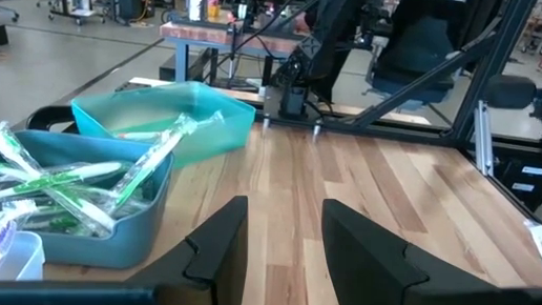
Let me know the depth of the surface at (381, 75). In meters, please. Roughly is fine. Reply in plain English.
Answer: In this image, the depth of the surface at (381, 75) is roughly 2.73 m.
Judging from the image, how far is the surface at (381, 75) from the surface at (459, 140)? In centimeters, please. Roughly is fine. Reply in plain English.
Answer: The estimated distance from the surface at (459, 140) to the surface at (381, 75) is 212 cm.
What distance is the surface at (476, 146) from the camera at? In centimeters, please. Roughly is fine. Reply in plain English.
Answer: The z-distance from the camera to the surface at (476, 146) is 70 cm.
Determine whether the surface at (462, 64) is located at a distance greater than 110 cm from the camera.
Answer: no
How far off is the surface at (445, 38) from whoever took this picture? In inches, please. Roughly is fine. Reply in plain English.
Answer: The distance from the camera to the surface at (445, 38) is 103 in.
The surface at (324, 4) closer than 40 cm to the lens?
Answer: no
